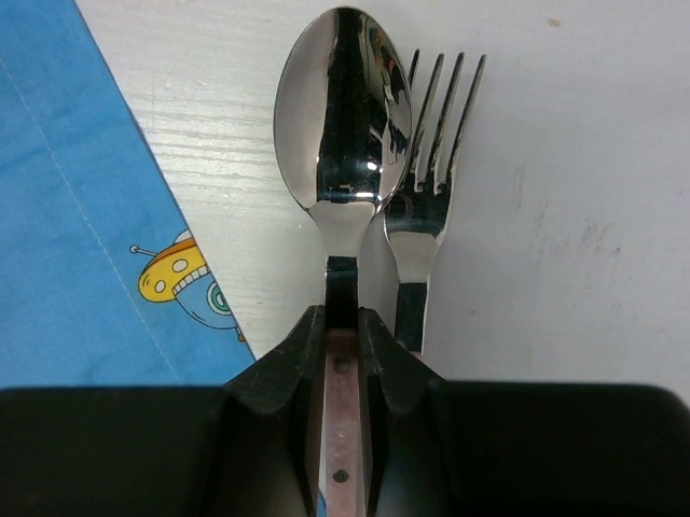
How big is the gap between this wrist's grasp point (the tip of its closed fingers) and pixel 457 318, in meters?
0.045

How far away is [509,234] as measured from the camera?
0.154 metres

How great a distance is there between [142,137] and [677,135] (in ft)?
0.613

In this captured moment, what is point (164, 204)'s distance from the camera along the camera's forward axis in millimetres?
146

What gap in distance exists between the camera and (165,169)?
0.144 m

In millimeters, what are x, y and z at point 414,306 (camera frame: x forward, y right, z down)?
(154, 26, 18)

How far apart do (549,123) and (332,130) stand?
8.0cm

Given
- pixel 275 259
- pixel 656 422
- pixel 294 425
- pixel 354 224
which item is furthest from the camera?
pixel 275 259

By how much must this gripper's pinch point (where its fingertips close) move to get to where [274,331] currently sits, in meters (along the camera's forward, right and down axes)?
(0.009, -0.025, 0.007)

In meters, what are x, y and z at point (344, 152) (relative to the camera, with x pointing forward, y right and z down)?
(0.123, 0.001, -0.030)

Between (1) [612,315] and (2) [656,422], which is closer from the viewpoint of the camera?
(2) [656,422]

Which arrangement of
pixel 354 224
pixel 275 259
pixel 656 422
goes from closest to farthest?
pixel 656 422 < pixel 354 224 < pixel 275 259

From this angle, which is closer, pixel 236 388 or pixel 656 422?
pixel 656 422

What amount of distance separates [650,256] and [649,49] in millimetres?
74

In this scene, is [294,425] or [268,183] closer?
[294,425]

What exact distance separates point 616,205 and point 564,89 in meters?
0.046

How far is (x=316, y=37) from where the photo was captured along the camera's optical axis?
0.397 ft

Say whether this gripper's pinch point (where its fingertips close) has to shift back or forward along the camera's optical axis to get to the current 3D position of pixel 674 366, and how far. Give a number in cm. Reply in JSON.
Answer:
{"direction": "forward", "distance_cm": 1.9}

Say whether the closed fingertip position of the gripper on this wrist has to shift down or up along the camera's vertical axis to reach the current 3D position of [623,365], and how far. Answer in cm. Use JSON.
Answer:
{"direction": "down", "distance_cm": 2.2}

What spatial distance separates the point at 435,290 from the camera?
15.7cm

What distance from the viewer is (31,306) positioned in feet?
0.493

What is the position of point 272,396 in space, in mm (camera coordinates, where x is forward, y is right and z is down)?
(72, -12, 24)

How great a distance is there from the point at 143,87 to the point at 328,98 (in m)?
0.065

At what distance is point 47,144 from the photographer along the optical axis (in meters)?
0.140

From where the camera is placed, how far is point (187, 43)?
13.7 cm

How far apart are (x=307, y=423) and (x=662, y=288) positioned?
0.154 m

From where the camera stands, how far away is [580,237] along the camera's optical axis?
156 mm
